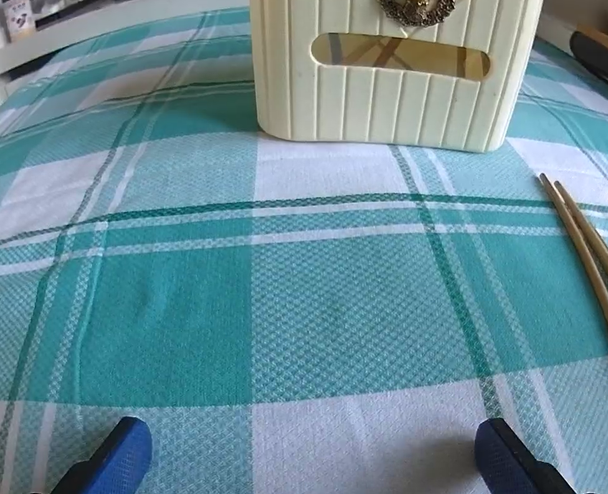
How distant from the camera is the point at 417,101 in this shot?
0.654 feet

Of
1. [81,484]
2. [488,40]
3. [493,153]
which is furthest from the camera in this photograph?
[493,153]

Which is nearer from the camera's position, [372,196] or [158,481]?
[158,481]

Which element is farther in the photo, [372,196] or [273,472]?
[372,196]

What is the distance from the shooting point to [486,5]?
153mm

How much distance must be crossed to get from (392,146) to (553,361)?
0.15 metres

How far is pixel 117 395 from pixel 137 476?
0.107ft

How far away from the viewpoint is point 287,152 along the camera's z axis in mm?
213

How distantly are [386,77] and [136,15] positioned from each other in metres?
0.54

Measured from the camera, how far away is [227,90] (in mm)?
285

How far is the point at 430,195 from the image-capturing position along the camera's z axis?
186 mm

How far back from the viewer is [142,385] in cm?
11.6

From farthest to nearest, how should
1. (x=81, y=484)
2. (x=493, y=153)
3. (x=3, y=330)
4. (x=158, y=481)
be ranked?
1. (x=493, y=153)
2. (x=3, y=330)
3. (x=158, y=481)
4. (x=81, y=484)

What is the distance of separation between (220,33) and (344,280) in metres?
0.43

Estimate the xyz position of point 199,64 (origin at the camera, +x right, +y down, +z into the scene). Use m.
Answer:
(-0.102, -0.184, 0.342)

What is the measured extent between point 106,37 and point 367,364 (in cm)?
64.4

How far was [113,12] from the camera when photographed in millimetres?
498

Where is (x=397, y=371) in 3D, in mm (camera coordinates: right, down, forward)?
(31, 40, 119)

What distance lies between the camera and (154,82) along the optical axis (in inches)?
12.37

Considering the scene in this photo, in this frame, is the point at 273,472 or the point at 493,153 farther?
the point at 493,153

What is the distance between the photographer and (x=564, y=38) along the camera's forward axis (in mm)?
496

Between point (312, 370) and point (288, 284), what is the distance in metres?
0.04

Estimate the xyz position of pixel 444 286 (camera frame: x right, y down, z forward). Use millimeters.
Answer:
(55, 14, 145)
